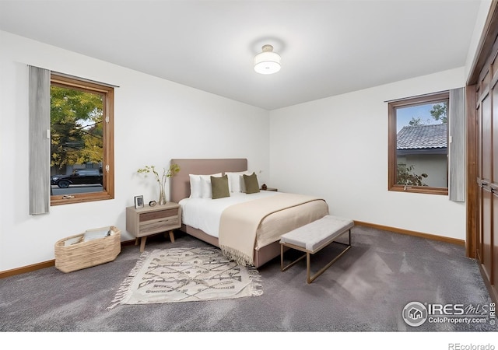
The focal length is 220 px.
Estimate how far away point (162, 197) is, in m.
3.46
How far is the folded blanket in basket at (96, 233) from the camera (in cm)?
279.9
